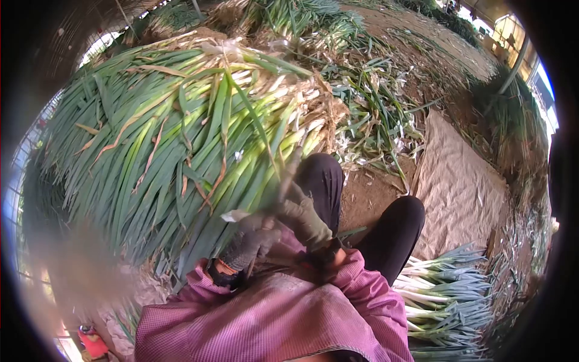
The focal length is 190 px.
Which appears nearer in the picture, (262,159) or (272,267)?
(272,267)

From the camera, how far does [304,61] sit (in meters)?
1.23

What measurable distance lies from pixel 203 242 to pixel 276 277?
27.9 cm

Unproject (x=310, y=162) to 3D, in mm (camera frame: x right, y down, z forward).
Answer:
(78, -38, 506)

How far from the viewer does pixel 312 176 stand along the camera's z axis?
0.50 metres

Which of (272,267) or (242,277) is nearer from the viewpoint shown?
(242,277)

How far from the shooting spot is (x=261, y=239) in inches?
12.05

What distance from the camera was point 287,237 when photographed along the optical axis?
0.44m

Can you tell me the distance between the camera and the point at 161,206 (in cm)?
42.9

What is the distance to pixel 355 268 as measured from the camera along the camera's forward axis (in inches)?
11.94

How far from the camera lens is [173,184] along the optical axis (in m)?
0.44

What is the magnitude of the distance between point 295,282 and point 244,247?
120 mm

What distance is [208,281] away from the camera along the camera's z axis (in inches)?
10.98

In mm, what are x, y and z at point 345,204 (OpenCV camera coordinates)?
(327, 142, 900)

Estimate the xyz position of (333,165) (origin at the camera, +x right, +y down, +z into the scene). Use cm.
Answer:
(14.7, -3.1, 51.3)

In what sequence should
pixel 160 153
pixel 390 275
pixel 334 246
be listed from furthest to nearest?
pixel 160 153
pixel 390 275
pixel 334 246

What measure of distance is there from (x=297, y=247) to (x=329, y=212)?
0.432 ft

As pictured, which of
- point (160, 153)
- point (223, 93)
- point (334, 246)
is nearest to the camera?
point (334, 246)

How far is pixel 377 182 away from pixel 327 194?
56.9 centimetres

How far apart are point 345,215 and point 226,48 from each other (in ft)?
2.95

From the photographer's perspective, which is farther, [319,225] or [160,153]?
[160,153]

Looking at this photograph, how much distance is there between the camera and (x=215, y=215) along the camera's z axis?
0.49 meters

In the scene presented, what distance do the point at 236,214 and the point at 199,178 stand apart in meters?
0.13
